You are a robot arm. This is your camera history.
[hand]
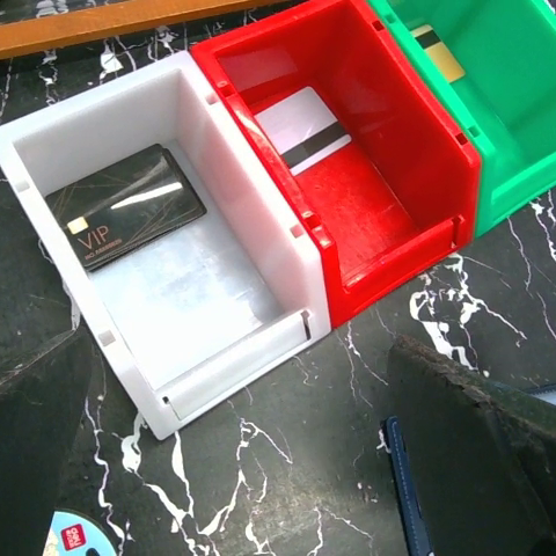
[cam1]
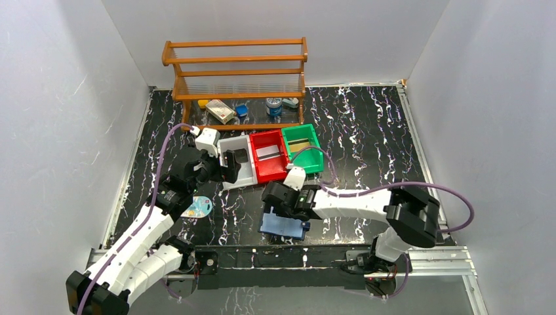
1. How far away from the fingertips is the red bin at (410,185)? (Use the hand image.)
It measures 24.8cm.
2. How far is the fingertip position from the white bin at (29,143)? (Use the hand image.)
My estimate: 18.2cm.
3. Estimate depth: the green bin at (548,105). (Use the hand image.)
About 36.0cm from the camera.
